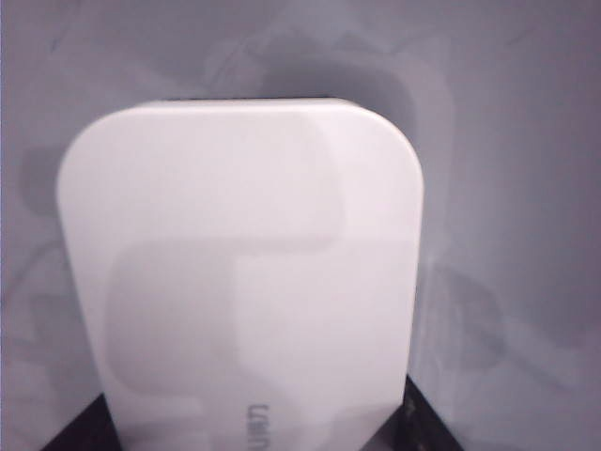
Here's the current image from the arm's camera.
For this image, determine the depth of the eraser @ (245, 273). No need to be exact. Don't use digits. eight centimetres
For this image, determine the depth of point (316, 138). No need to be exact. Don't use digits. seven centimetres
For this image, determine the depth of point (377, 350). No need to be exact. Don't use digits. eight centimetres
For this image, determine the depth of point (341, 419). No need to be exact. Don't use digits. nine centimetres
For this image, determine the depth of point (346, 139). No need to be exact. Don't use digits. seven centimetres
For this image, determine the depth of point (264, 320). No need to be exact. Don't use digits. eight centimetres
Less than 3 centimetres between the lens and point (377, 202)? no
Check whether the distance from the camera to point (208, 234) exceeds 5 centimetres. yes
